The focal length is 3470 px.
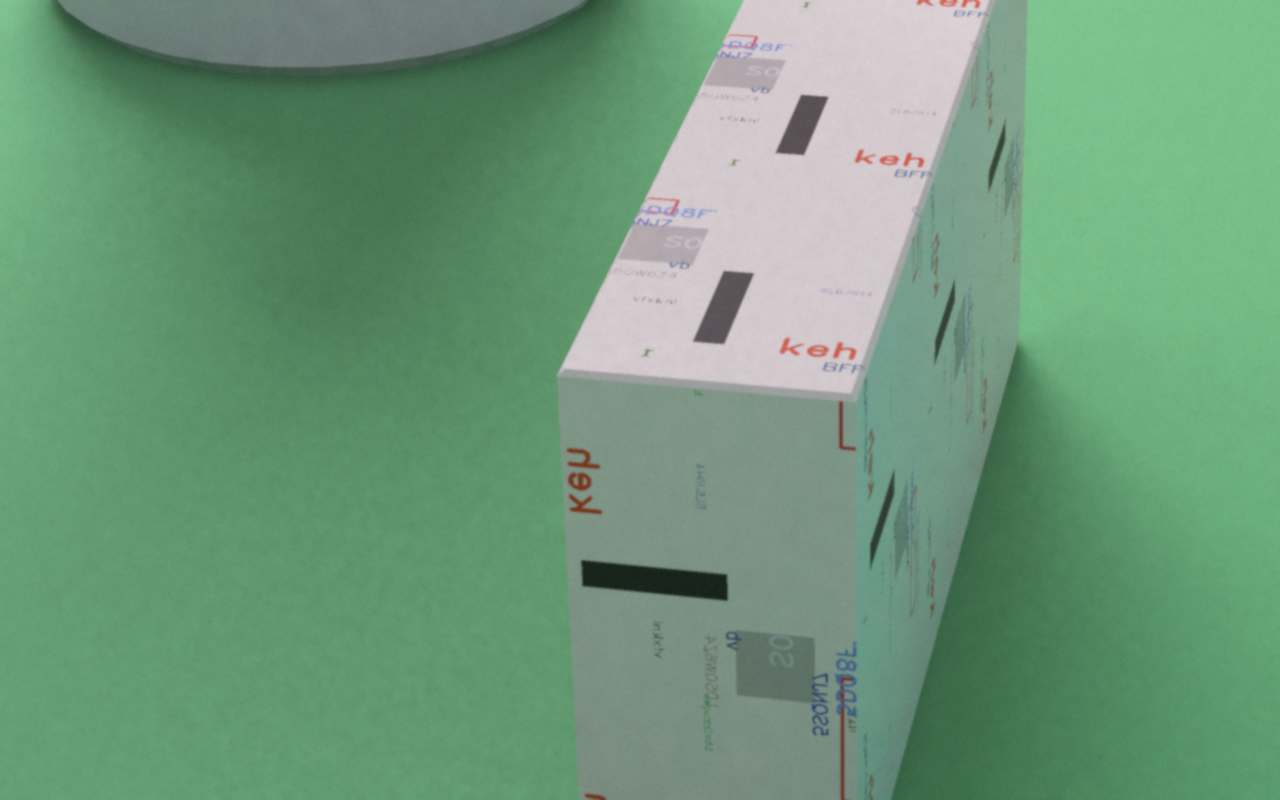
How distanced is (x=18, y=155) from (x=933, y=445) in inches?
10.29

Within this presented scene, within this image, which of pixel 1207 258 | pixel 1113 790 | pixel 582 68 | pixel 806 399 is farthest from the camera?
pixel 582 68

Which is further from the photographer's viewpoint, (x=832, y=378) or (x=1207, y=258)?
(x=1207, y=258)

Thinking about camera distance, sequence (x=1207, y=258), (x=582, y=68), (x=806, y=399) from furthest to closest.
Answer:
(x=582, y=68) > (x=1207, y=258) > (x=806, y=399)

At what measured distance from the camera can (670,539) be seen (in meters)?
0.47

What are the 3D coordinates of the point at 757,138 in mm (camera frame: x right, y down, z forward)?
(17, -39, 513)

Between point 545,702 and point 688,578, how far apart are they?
80 mm

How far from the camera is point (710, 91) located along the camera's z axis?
52.8 centimetres

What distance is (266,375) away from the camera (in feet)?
2.08

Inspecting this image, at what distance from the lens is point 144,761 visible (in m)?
0.53

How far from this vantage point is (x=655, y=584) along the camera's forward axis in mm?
469

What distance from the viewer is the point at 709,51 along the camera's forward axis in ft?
2.45

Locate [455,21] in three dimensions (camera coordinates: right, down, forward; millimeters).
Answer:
(-39, -81, 740)

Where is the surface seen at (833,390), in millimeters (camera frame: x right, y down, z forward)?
(25, -1, 449)

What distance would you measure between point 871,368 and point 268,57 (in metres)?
0.31

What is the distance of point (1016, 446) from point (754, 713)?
0.459 feet

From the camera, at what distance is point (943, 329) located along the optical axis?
52.7 cm

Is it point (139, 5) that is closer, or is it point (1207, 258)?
point (1207, 258)

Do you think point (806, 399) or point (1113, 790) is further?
point (1113, 790)

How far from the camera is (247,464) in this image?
1.987 ft

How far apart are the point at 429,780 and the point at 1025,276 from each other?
186mm

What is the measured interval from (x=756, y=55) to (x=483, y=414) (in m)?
0.11

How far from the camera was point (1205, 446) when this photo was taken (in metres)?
0.60
